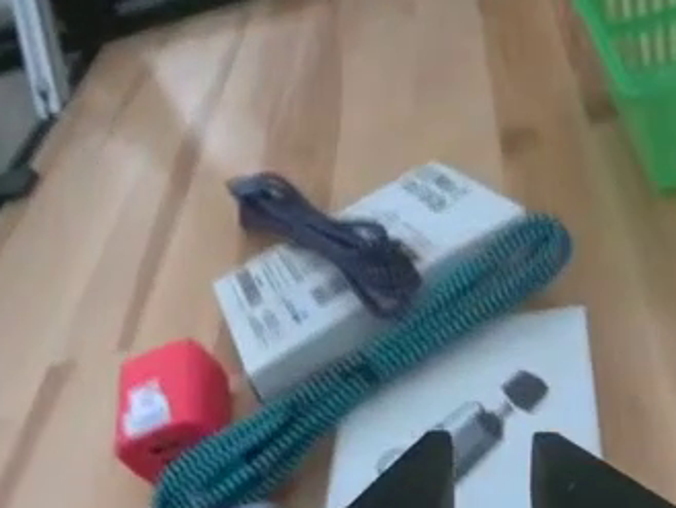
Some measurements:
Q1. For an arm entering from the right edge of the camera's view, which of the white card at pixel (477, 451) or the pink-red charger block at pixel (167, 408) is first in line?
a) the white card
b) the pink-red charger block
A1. a) the white card

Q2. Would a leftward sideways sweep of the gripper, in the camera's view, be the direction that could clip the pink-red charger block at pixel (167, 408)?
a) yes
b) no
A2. a) yes

